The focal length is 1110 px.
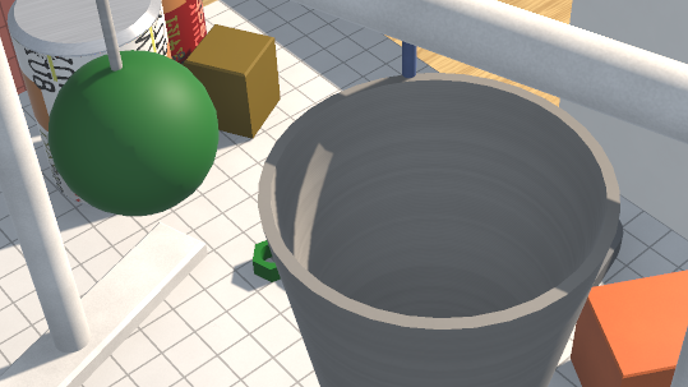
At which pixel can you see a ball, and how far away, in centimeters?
[133, 133], 35.5 centimeters

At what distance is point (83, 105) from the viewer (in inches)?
14.11

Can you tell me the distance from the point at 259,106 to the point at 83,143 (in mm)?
279

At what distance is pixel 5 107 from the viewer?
418 millimetres

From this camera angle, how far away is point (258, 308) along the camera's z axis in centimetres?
54.9

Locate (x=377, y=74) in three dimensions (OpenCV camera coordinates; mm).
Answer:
(20, -72, 674)

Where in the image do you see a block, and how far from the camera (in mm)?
[238,77], 605 mm

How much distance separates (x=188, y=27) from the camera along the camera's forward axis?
2.083 feet

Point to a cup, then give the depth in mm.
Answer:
(437,243), 318 mm

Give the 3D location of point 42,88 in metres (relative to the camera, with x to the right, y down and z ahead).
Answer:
(-0.146, -0.051, 0.545)

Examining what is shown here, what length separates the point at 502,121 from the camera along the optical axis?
0.288 meters

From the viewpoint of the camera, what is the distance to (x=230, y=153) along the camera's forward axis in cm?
62.8

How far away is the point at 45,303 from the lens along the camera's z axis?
0.495 meters

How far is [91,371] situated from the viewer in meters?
0.521
